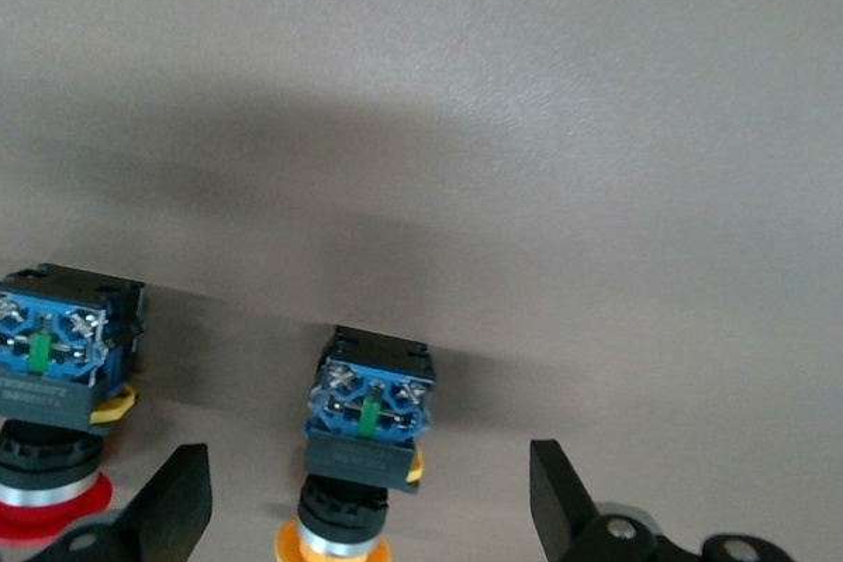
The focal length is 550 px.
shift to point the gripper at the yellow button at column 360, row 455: left: 3 millimetres / down: 4 millimetres
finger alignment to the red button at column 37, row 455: left: 101 millimetres / down: 1 millimetre
